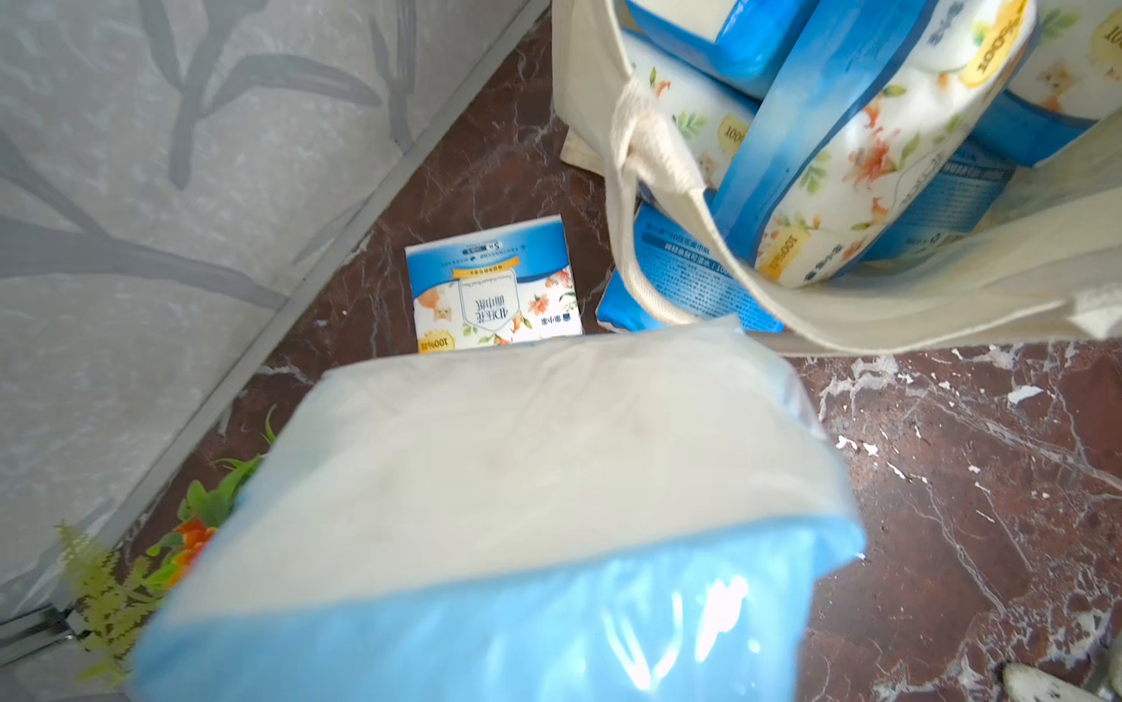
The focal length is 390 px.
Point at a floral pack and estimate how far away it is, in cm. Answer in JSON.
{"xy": [894, 74], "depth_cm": 17.2}
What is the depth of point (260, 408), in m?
0.387
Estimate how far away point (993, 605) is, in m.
0.318
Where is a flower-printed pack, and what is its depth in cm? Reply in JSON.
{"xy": [492, 279], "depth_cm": 30.7}
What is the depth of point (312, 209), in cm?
37.6
